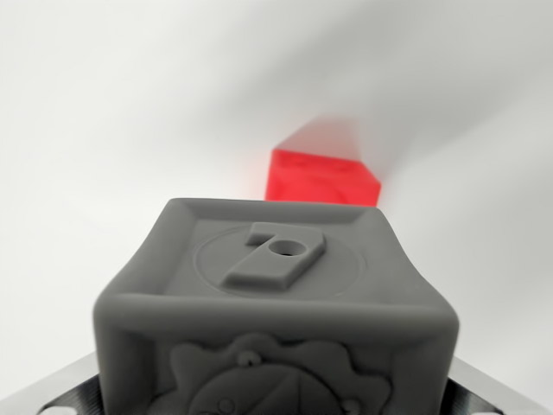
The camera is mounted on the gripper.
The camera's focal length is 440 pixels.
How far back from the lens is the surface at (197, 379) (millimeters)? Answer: Estimated at 73 millimeters.
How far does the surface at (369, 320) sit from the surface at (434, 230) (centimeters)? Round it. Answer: I get 21 centimeters.
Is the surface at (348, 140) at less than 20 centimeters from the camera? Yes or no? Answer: no
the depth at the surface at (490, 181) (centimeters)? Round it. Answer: 26 centimeters.
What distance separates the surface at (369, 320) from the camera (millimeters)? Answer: I'd estimate 70 millimeters.
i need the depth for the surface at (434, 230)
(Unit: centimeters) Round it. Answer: I'd say 26 centimeters.
